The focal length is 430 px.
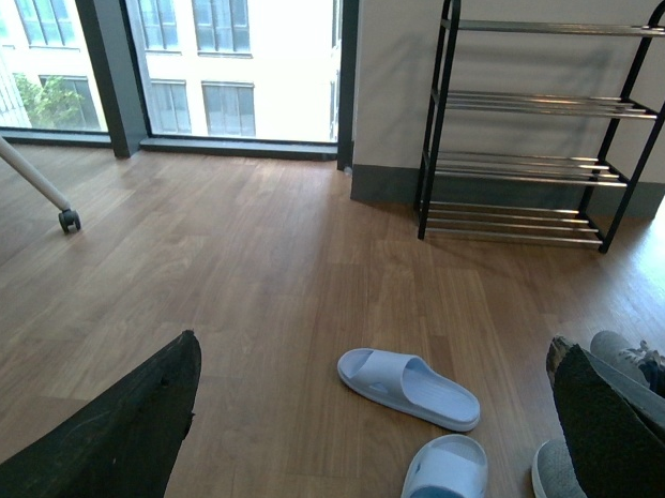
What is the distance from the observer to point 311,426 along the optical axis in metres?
0.652

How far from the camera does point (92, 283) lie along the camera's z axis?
0.964 metres

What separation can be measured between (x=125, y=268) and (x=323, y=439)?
66.3 cm

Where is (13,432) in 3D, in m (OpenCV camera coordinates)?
(-0.494, 0.284, 0.650)

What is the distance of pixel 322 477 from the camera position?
1.922 feet

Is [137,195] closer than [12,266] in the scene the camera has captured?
No

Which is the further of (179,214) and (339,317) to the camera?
(179,214)

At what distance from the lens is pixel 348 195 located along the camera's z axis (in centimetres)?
136.6

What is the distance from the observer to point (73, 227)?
46.65 inches

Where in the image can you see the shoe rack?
(525,102)

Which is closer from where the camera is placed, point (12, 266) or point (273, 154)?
point (12, 266)

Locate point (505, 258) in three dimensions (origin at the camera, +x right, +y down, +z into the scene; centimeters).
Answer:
(42.5, 2.4, 104.3)

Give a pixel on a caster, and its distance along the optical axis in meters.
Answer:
(67, 219), 1.181 meters

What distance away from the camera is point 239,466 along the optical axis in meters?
0.596

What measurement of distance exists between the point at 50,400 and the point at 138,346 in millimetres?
159

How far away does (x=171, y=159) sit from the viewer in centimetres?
167.1

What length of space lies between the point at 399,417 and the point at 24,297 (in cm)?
83.9

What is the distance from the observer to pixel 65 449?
63mm
